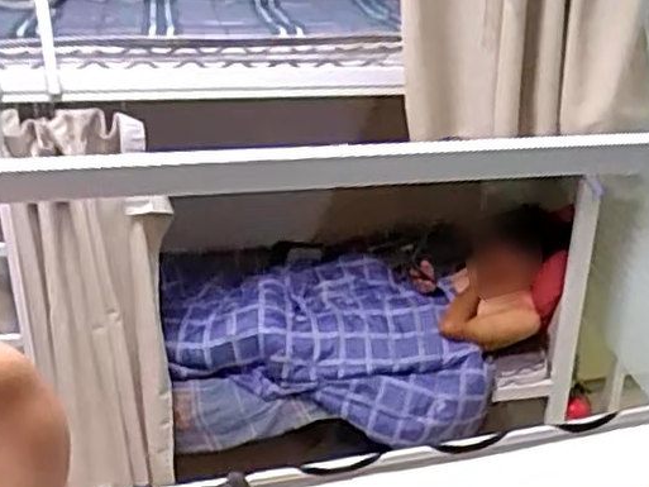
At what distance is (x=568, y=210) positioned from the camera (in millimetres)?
2428

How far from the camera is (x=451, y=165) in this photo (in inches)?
25.42

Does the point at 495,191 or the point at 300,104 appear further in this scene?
the point at 495,191

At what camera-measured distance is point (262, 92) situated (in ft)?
6.81

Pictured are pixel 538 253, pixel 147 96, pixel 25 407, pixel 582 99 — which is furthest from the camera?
pixel 538 253

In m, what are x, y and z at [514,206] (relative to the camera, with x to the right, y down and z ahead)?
(0.571, -0.110, 2.454)

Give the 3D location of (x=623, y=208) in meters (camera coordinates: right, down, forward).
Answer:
(0.879, -0.104, 2.379)

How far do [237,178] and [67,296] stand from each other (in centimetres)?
173.8

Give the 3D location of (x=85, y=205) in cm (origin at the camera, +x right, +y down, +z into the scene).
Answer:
(-59.6, -9.5, 212.8)

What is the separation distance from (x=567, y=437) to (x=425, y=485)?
0.14 m

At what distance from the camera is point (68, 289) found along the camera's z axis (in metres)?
2.21

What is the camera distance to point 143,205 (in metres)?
2.10

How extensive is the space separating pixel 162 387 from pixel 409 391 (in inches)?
28.20

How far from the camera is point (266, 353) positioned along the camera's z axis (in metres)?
2.39

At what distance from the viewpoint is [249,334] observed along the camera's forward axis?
2.37 metres

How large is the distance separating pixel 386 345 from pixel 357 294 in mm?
211

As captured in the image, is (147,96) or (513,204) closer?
(147,96)

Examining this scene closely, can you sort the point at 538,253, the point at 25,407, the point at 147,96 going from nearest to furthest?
the point at 25,407
the point at 147,96
the point at 538,253

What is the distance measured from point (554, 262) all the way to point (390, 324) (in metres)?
0.55

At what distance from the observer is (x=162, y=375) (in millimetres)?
2202

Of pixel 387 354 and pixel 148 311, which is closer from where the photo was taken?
pixel 148 311

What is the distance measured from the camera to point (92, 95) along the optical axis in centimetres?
205.3

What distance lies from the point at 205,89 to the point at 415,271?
0.98m
